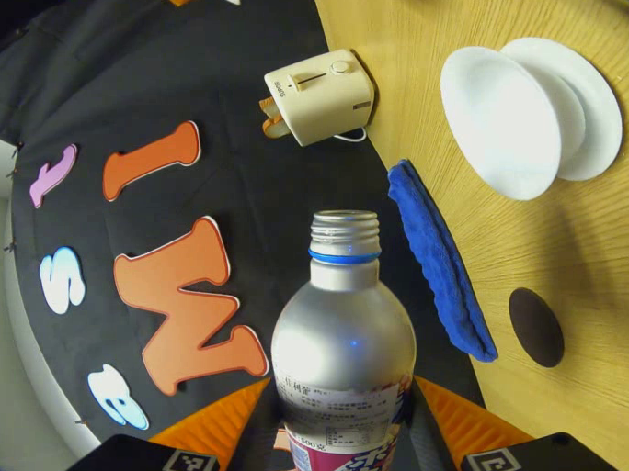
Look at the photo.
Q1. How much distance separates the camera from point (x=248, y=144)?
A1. 0.64 m

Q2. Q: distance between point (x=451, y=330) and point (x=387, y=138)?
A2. 0.38 m

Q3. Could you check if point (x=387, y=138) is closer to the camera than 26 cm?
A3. no

